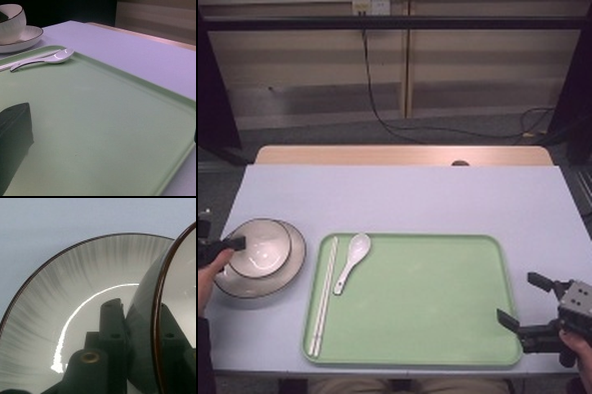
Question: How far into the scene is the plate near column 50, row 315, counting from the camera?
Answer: 151 mm

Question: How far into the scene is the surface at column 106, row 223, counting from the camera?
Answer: 219 mm

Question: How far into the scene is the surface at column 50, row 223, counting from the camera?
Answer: 210 mm

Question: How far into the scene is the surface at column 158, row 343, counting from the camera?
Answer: 67 mm

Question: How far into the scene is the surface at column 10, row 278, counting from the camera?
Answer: 180 mm

